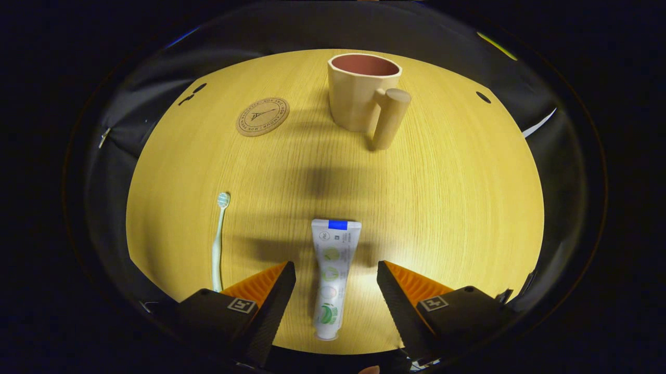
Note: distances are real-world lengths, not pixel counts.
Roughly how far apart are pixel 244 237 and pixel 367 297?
16.6 cm

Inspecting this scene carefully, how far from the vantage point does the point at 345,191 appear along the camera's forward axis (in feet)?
0.621

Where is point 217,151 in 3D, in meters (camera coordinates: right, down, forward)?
(-0.187, -0.072, 0.215)

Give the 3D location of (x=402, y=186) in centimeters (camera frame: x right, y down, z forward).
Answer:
(8.2, -0.7, 18.7)

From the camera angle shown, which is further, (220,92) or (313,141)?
(220,92)

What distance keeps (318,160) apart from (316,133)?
0.160 ft

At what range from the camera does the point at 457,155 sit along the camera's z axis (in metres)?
0.195

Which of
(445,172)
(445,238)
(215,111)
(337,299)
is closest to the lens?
(337,299)

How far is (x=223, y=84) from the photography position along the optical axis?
27.8 cm

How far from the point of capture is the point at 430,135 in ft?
0.673

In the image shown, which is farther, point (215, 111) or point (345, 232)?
point (215, 111)

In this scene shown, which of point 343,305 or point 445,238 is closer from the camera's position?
point 343,305

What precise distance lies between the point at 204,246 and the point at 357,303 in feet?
0.726

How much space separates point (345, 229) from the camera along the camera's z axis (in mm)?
164

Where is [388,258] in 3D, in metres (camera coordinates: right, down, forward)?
(0.061, 0.085, 0.166)

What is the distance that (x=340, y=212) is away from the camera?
0.600ft

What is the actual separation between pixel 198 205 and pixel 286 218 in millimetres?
150

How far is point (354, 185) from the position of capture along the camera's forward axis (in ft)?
0.625

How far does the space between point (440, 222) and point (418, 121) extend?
0.168m

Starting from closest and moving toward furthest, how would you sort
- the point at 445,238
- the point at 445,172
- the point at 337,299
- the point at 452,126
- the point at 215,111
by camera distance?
the point at 337,299 → the point at 445,238 → the point at 445,172 → the point at 452,126 → the point at 215,111

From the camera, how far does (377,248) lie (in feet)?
0.557

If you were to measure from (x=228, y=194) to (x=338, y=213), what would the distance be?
0.491 ft

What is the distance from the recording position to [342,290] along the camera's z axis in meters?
0.141
